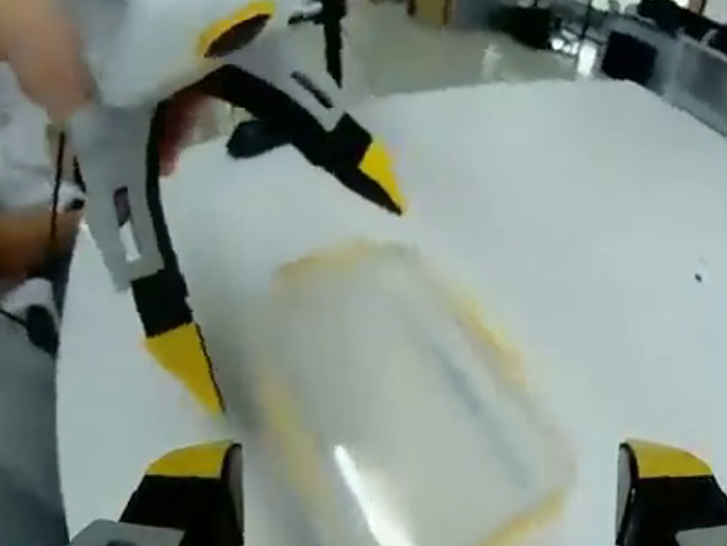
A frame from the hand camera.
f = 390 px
Is the spot at <132, 194> more than 5 cm from where the picture was taken?
a: Yes b: No
Answer: a
Is the spot at <702, 134> more than 130 cm from where the picture was taken?
a: Yes b: No
Answer: b
Is the spot at <260, 503> more than 10 cm from where the picture was taken?
a: Yes b: No
Answer: a
Is the spot at <607, 24> more than 200 cm from where the picture was taken?
a: Yes b: No
Answer: a
Is the spot at <674, 389> more than 39 cm from where the picture was taken?
a: No b: Yes
Answer: a
Is the spot at <486, 450> more than 40 cm from where the picture was taken?
a: Yes b: No
Answer: b
Is the spot at <273, 181> less than 80 cm from the camera?
a: No b: Yes
Answer: b
